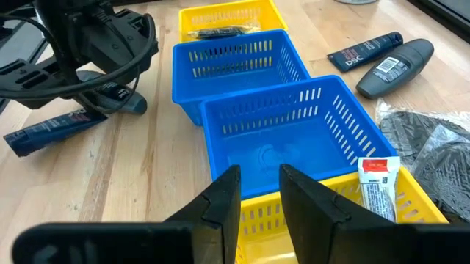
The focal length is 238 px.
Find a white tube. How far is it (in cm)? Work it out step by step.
Pixel: (378, 186)
Endpoints: (361, 189), (394, 189)
Size in the image = 394 - 361 = 33 px
Actual size ≈ 2.6 cm
Depth = focal length * actual size / size in the image = 238 * 2.6 / 33 = 18.8 cm
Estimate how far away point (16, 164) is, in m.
0.28
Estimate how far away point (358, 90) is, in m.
0.32
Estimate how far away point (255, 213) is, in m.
0.18
